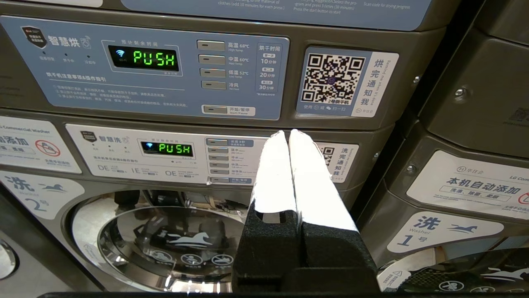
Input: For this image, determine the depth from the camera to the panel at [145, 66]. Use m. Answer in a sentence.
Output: The depth of the panel at [145, 66] is 0.288 m.
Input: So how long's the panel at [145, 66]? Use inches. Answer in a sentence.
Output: The length of the panel at [145, 66] is about 11.2 in.
